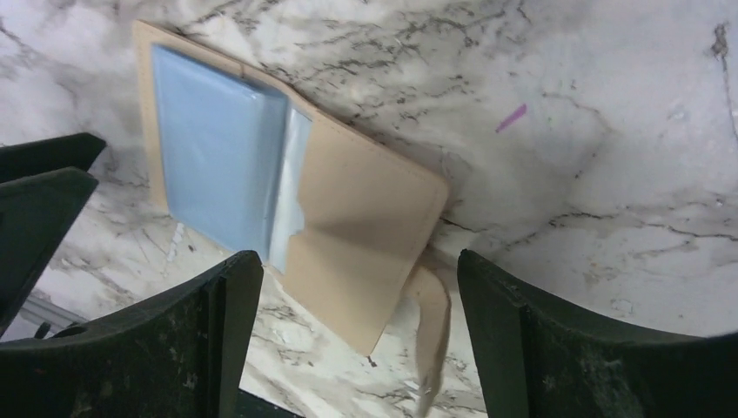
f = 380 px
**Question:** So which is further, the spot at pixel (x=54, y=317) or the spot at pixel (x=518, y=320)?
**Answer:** The spot at pixel (x=54, y=317)

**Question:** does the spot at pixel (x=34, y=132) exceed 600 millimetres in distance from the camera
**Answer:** Nope

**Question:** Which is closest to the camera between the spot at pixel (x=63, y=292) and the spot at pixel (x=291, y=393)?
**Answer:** The spot at pixel (x=291, y=393)

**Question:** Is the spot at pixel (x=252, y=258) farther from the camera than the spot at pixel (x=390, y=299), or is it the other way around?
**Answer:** The spot at pixel (x=390, y=299)

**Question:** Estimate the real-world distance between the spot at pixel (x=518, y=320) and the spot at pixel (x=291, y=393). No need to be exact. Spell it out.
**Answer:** Two hundred forty-three millimetres

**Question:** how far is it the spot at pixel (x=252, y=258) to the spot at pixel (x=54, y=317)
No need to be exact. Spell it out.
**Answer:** Five hundred thirty millimetres

